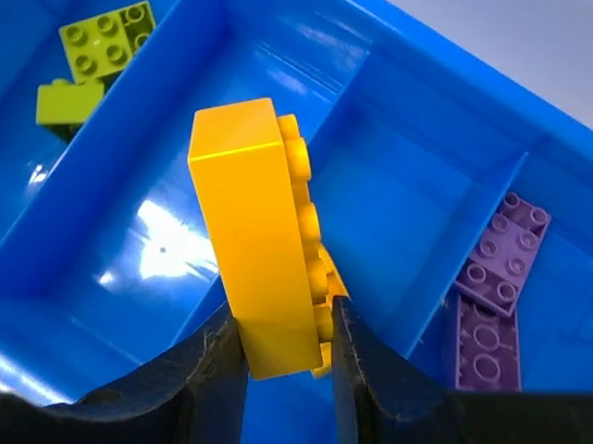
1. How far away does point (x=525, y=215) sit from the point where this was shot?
The camera is 0.247 meters from point (x=525, y=215).
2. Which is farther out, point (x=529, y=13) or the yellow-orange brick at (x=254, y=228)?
The more distant is point (x=529, y=13).
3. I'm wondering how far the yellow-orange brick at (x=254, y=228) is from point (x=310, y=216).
roughly 0.013 meters
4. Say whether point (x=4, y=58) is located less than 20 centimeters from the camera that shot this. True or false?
false
